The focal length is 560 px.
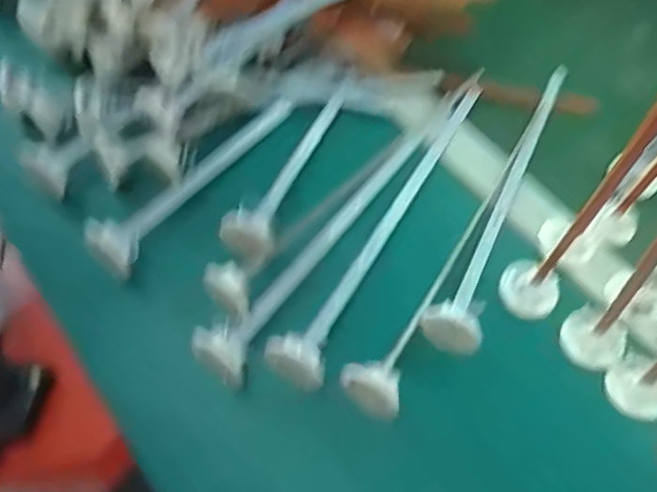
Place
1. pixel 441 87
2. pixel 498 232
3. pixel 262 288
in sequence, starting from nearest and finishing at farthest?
pixel 262 288, pixel 498 232, pixel 441 87

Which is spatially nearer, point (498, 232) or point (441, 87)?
point (498, 232)

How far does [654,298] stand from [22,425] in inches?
24.46

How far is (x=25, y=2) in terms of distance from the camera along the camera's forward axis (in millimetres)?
487

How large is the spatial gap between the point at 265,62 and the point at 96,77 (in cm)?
13.5

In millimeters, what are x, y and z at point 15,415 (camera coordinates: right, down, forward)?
(-339, 183, 606)

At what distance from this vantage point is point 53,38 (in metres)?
0.47

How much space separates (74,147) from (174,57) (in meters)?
0.10

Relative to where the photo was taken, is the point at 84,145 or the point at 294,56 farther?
the point at 294,56

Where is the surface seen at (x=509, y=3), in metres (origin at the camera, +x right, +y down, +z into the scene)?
(0.162, -0.218, 0.502)

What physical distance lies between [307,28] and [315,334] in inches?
10.38

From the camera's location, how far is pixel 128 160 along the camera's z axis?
0.42 meters

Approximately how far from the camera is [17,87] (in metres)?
0.46

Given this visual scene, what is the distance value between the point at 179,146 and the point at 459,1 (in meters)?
0.27

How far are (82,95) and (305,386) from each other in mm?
287

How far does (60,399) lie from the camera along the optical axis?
61.3 cm

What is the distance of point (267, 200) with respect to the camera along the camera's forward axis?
0.40 metres

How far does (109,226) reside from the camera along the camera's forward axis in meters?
0.38

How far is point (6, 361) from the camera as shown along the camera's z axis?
1.987 feet

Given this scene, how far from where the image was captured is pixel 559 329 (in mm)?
376

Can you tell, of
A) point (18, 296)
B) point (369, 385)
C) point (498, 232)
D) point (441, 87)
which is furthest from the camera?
point (18, 296)

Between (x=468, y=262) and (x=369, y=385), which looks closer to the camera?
(x=369, y=385)

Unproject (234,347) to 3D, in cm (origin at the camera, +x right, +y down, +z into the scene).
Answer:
(-5.9, 6.4, 35.0)
